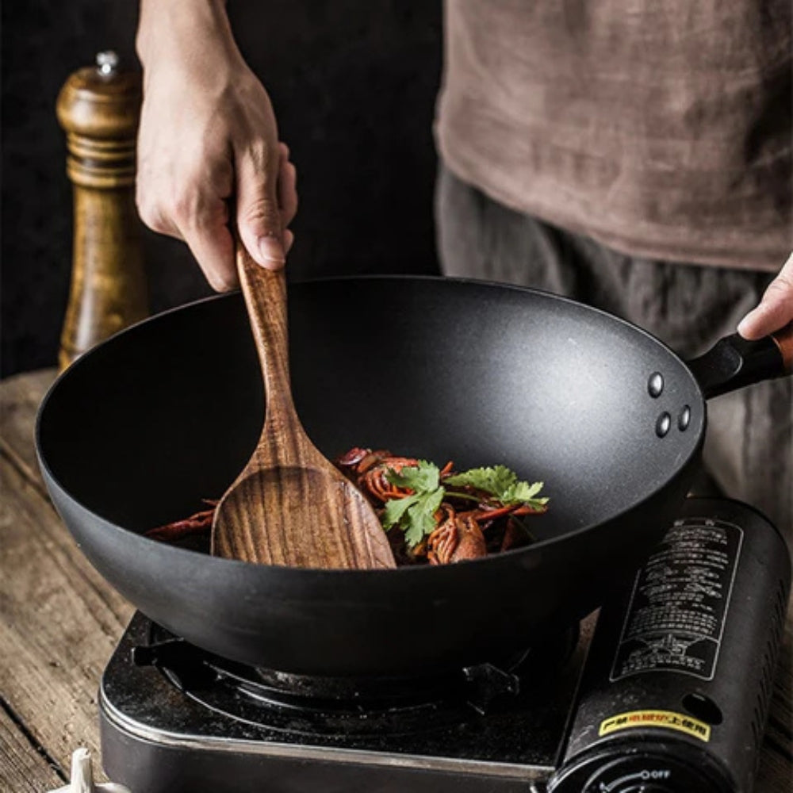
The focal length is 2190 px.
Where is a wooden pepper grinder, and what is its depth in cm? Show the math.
Pixel: (101, 204)
Edges: (99, 340), (104, 52)
Span in pixels = sqrt((104 - 99)^2 + (340 - 52)^2) = 288 px
Real span ≈ 18.4 cm
Distance = focal length * real span / span in pixels = 2190 * 18.4 / 288 = 139.9 cm
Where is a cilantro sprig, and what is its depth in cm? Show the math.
Pixel: (434, 493)
Edges: (385, 506), (541, 482)
Span in pixels = sqrt((541 - 385)^2 + (506 - 482)^2) = 158 px
Real span ≈ 7.9 cm
Distance = focal length * real span / span in pixels = 2190 * 7.9 / 158 = 109.5 cm
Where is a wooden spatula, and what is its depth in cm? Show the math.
Pixel: (290, 467)
Edges: (238, 241), (314, 567)
Span in pixels = sqrt((314 - 238)^2 + (567 - 241)^2) = 335 px
Real span ≈ 16.6 cm
Distance = focal length * real span / span in pixels = 2190 * 16.6 / 335 = 108.5 cm
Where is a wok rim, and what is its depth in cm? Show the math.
Pixel: (367, 573)
Edges: (39, 459), (705, 426)
Span in pixels = sqrt((705 - 39)^2 + (459 - 426)^2) = 667 px
Real span ≈ 28.8 cm
Distance = focal length * real span / span in pixels = 2190 * 28.8 / 667 = 94.6 cm
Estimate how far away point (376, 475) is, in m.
1.132
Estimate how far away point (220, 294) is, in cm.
119.3
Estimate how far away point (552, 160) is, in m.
1.460
